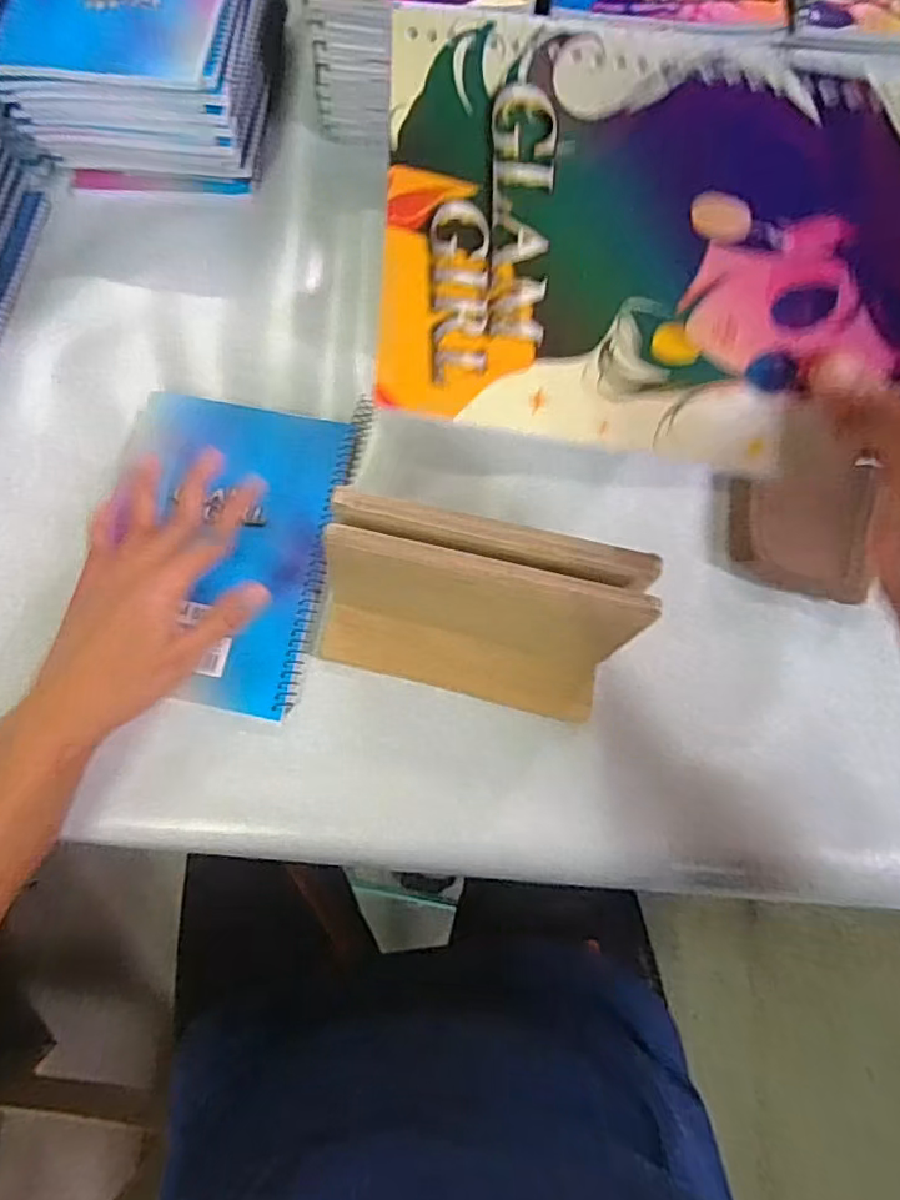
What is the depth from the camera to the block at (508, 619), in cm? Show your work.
Edges: (325, 539), (660, 615)
Actual size across the view ≈ 18.0 cm
Size in the image = √((660 - 325)² + (615 - 539)²) = 344 px
Focal length ≈ 700 px
Depth = focal length × actual size / size in the image = 700 × 18.0 / 344 = 36.6 cm
